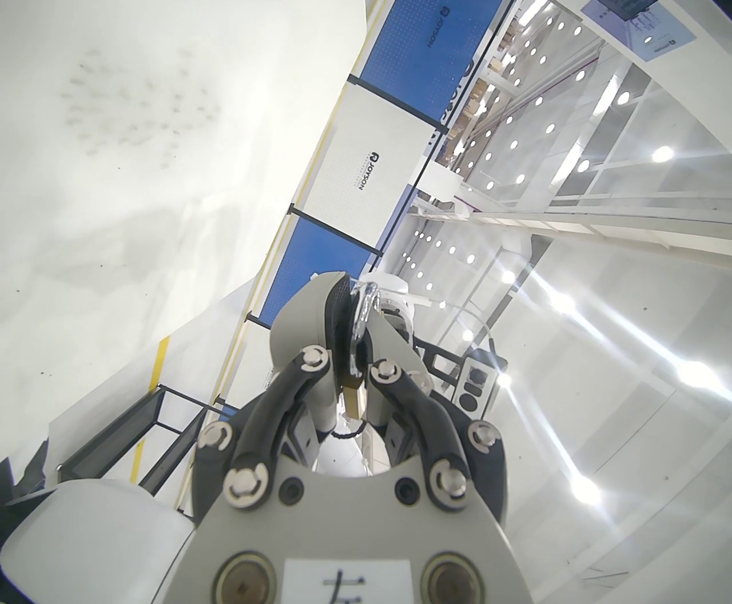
- Determine whether the spot at pixel (376,91) is positioned at a distance of less than 4 m from the camera.
- yes
- nearer the camera? the spot at pixel (556,181) or the spot at pixel (123,532)
- It's the spot at pixel (123,532).
- The spot at pixel (179,420) is how far from the camera?
- Maybe 3.01 m.
- Of the spot at pixel (410,48) and the spot at pixel (269,277), which has the smaller depth?
- The spot at pixel (410,48).
- Find the depth of the spot at pixel (548,170).
- 7.04 m or so.
